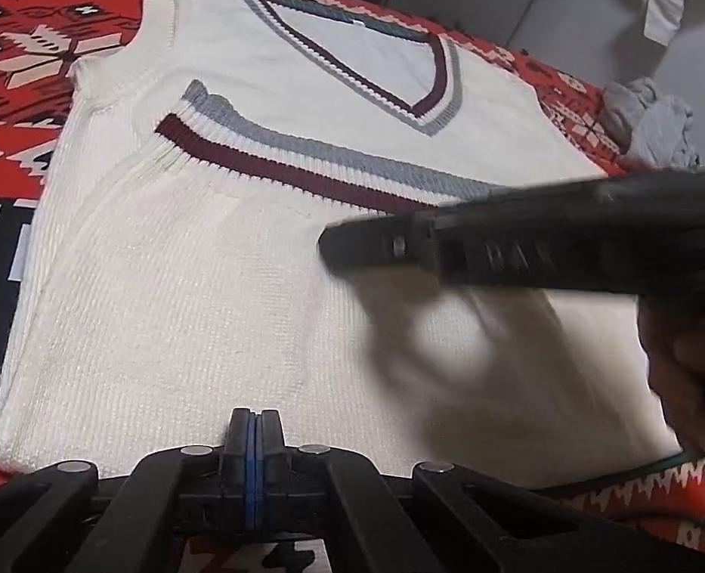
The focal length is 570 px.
- camera depth of the spot at <211, 407> (cm): 16.5
- dist the spot at <211, 407> to the spot at <650, 288> (cm): 12.8
- the spot at <426, 240> distance from lens (cm): 17.8
